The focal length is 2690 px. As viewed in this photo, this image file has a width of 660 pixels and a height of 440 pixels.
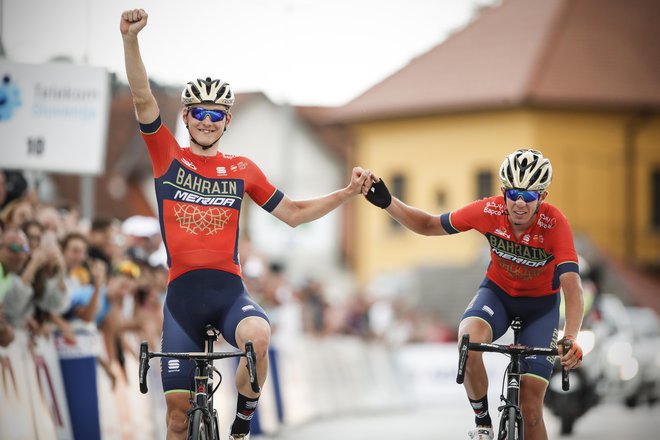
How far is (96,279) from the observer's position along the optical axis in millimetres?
25500

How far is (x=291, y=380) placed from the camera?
4159 cm

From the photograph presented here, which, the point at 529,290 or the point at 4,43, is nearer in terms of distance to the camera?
the point at 529,290

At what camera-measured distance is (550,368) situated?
66.3 ft

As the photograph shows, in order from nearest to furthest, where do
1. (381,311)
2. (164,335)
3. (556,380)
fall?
1. (164,335)
2. (556,380)
3. (381,311)

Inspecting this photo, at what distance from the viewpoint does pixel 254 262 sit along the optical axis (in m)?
41.4

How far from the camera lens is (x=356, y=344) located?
5147cm

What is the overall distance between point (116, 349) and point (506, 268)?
7.31m

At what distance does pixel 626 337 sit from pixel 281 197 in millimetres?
28382

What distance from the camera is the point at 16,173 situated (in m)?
27.8

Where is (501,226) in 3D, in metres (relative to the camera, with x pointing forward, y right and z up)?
(19.92, 1.27, -0.05)

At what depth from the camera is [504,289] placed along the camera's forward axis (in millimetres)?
20516

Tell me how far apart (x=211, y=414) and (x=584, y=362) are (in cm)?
2094

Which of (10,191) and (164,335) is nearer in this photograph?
(164,335)

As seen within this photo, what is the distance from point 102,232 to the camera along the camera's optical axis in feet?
93.9

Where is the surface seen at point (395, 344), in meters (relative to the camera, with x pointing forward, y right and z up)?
(57.06, 1.39, -2.64)

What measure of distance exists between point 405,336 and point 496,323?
46.7m

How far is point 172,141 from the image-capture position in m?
18.4

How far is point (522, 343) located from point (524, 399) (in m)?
0.71

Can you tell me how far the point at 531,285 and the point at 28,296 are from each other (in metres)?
4.83

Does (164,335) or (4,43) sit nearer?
(164,335)

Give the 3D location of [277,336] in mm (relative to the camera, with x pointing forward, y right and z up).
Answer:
(40719, -796, -1766)

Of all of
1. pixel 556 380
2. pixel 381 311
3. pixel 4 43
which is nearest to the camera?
pixel 4 43
